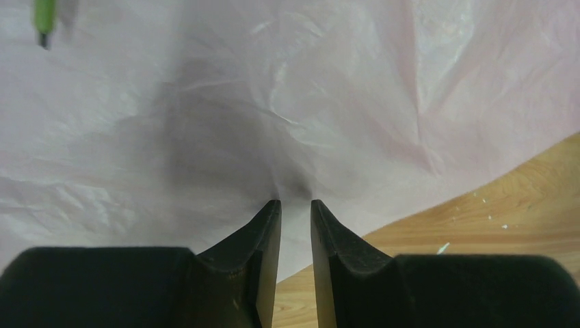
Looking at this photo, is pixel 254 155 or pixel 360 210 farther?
pixel 360 210

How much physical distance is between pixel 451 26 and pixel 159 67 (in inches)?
5.26

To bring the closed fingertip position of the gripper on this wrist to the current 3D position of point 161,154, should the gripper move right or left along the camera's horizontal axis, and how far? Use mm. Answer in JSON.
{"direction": "left", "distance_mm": 55}

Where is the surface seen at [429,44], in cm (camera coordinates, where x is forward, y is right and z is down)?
(14.3, 6.5, -6.0)

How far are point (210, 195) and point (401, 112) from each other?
0.344 feet

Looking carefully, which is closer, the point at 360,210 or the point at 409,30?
the point at 409,30

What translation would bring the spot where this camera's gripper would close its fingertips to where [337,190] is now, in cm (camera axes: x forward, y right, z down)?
(1.3, 2.4, -0.6)

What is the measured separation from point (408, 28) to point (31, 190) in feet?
0.556

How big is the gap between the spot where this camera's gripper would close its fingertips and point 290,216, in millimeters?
13

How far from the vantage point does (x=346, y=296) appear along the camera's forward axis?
0.164 ft

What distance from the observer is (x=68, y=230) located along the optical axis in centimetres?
11.9

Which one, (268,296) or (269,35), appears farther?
(269,35)

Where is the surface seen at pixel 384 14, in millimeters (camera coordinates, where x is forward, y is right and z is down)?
(128, 39, -66)

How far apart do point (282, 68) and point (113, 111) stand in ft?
0.220

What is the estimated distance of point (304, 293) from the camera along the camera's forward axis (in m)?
0.185

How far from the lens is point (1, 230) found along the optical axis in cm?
11.2

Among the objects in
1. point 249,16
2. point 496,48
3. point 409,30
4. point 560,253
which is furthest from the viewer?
point 560,253

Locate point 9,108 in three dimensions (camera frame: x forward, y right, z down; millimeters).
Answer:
(97, -95, -19)

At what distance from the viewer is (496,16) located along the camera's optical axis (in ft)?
0.482

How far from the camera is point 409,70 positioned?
0.144 meters

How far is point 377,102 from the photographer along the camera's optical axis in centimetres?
14.5

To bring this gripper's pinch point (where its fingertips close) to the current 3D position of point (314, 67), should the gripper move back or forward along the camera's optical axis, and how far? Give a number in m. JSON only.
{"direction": "back", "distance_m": 0.020}

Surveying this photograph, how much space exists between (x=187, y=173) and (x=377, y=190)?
0.103 metres

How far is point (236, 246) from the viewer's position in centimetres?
8.3

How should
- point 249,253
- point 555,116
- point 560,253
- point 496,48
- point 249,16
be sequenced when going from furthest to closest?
point 560,253 > point 555,116 > point 496,48 > point 249,16 > point 249,253

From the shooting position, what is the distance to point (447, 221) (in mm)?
207

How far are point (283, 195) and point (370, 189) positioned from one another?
0.051 meters
